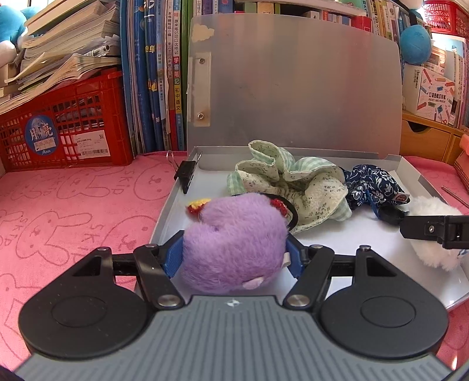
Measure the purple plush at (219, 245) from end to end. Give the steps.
Actual span ≈ 6.1 cm
Endpoints: (183, 251), (287, 235)
Span in pixels = √((287 - 183)² + (251 - 235)²) = 105 px
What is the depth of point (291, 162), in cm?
19.3
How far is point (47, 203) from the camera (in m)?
0.212
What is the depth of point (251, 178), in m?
0.181
